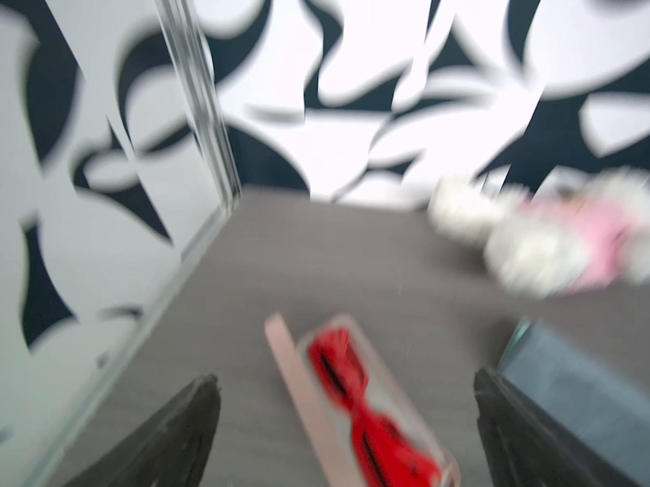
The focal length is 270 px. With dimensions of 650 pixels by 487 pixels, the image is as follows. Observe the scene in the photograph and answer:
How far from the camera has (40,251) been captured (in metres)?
0.27

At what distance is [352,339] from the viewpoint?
0.926 feet

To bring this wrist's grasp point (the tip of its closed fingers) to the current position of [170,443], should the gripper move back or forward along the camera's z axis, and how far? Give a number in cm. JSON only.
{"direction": "back", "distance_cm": 1.9}

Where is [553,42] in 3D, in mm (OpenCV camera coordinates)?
(282, -233, 311)

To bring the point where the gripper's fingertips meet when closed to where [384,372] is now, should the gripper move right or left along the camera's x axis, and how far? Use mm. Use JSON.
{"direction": "right", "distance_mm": 52}

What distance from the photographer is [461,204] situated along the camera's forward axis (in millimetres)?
327

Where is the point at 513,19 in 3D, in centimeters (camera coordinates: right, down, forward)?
(22.8, -25.4, 30.6)

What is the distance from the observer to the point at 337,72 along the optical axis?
1.259ft

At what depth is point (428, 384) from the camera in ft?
0.87

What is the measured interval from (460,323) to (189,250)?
1.327ft

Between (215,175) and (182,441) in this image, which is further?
(215,175)

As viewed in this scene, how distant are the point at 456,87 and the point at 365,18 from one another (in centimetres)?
14.9

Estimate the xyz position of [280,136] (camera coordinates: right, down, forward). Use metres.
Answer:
(-0.073, -0.171, 0.461)

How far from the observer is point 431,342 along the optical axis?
29.3 centimetres

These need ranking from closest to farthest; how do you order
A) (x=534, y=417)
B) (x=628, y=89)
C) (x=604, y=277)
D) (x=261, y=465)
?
(x=534, y=417), (x=261, y=465), (x=604, y=277), (x=628, y=89)

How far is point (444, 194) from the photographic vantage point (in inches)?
13.45

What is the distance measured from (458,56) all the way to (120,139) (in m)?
0.43

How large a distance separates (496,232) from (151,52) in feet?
1.54

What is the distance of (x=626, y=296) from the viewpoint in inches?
12.83

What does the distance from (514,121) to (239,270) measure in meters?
0.44

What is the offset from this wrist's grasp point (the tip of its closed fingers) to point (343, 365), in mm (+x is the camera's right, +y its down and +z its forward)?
(11, 58, 160)

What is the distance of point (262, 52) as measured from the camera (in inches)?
15.39

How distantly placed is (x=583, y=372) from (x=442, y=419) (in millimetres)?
116

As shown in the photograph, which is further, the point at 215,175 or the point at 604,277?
the point at 215,175

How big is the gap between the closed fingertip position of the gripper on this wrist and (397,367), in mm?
206

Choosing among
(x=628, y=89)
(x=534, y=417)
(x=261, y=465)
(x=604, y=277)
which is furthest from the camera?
(x=628, y=89)

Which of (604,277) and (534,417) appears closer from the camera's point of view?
(534,417)
